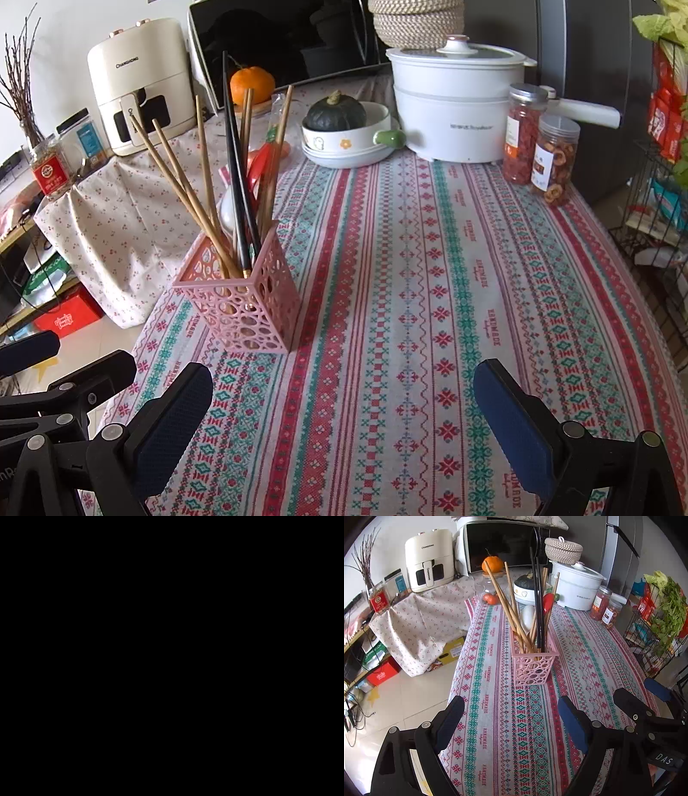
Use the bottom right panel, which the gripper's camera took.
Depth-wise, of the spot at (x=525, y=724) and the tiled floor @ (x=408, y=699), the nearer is the spot at (x=525, y=724).
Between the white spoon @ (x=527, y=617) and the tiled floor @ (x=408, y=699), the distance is 29.2 inches.
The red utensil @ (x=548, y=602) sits 8.5 inches from the camera.
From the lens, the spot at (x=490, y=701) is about 10.1 inches away.
